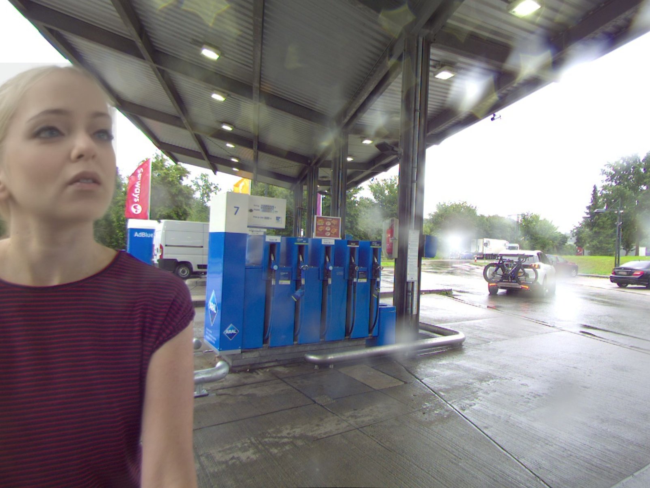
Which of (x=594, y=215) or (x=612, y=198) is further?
(x=612, y=198)

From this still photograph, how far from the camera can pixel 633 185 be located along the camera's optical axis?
46.4m

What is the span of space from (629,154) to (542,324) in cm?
5336

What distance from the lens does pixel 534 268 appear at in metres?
12.6

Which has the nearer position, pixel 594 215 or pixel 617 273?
pixel 617 273

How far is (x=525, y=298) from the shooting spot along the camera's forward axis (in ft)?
39.7

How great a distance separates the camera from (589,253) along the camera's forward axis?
39.7m

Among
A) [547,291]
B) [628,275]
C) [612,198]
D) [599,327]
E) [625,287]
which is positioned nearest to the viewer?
[599,327]

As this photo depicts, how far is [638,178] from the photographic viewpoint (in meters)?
44.4

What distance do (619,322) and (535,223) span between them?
76.8 m

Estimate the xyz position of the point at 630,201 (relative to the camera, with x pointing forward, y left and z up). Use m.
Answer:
(44.07, -37.72, 4.84)

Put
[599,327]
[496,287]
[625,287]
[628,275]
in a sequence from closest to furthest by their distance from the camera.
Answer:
[599,327]
[496,287]
[625,287]
[628,275]

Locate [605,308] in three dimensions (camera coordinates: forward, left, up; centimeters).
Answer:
(981, -774, -160)

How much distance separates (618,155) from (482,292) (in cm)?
4735

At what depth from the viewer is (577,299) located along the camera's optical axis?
37.4 feet

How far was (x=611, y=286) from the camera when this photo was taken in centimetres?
1744

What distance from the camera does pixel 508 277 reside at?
12.3m

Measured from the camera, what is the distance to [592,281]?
68.9ft

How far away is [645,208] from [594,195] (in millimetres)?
4964

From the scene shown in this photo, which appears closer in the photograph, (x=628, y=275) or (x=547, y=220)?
(x=628, y=275)

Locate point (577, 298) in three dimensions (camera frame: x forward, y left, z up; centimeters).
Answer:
(1185, -841, -163)

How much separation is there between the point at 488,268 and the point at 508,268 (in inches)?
23.6

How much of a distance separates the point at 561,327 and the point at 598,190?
52309 mm
